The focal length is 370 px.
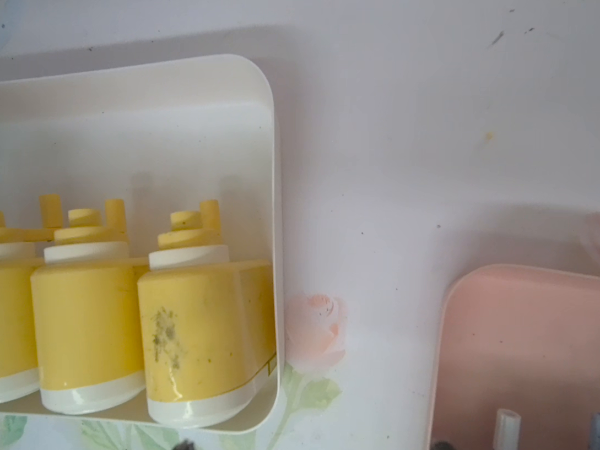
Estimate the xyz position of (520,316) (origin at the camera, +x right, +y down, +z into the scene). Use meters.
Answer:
(0.124, 0.048, 0.201)

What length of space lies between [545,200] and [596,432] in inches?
4.44

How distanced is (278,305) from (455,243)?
10.7cm

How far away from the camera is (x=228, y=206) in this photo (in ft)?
0.785

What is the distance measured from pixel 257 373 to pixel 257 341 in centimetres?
1.4

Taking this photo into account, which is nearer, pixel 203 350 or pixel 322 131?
pixel 203 350

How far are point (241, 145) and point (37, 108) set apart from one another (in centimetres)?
14.7

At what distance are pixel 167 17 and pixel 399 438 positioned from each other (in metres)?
0.287

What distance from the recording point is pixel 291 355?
23.0 cm

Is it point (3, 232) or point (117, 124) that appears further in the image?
point (117, 124)

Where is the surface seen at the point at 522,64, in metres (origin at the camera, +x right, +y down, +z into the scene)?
(0.125, -0.083, 0.207)

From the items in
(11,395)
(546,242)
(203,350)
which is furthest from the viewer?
(546,242)

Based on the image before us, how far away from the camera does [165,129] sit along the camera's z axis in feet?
0.818

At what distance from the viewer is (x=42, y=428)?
26.5 cm

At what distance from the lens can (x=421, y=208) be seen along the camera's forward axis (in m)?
0.216

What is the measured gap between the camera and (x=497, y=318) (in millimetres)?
204

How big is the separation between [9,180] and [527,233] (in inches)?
13.50

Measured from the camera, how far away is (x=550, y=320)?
0.198m

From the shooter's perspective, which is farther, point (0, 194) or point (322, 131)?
point (0, 194)

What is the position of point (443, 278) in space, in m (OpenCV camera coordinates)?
(0.084, 0.030, 0.212)

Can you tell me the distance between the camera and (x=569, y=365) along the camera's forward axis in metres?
0.196

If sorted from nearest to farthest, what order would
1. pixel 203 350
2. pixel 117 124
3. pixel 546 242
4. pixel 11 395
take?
1. pixel 203 350
2. pixel 11 395
3. pixel 546 242
4. pixel 117 124

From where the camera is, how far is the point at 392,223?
219 millimetres
